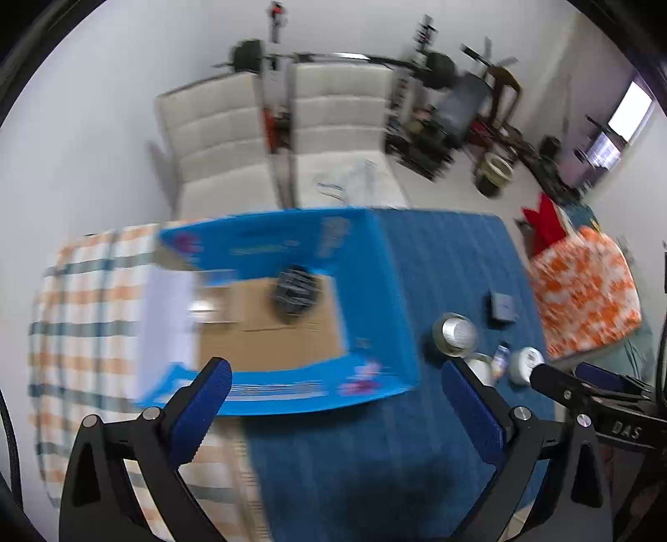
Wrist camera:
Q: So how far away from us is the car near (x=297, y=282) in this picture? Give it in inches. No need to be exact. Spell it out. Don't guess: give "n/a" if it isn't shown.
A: n/a
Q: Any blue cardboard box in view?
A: Yes.
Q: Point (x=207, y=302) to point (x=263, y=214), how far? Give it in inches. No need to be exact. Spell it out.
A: Seven inches.
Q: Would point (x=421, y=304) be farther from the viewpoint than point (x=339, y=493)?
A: Yes.
